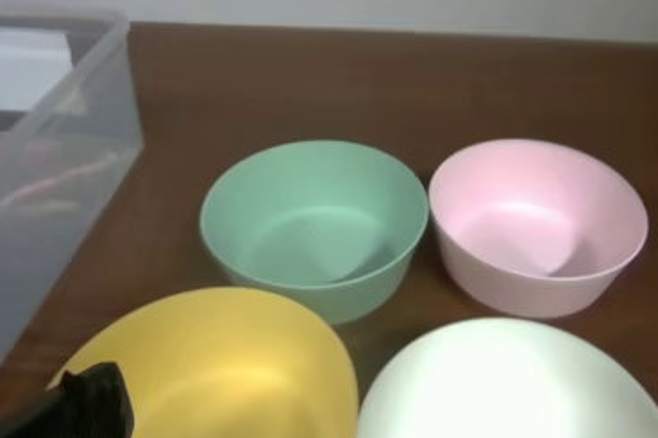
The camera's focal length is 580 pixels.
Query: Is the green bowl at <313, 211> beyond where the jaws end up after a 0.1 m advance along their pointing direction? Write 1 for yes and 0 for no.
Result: 1
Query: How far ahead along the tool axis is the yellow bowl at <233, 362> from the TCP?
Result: Roughly 0.139 m
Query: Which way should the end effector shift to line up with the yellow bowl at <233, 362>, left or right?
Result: Left
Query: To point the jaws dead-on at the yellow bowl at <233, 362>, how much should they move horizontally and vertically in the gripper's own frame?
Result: Left 0.083 m, down 0.118 m
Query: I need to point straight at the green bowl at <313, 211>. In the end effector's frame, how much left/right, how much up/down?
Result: Left 0.063 m, down 0.101 m
